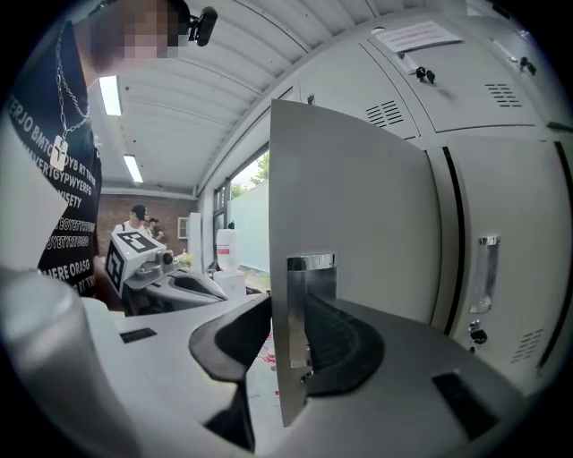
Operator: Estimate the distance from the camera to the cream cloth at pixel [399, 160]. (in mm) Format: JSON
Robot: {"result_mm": null}
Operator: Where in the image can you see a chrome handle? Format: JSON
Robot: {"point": [311, 262]}
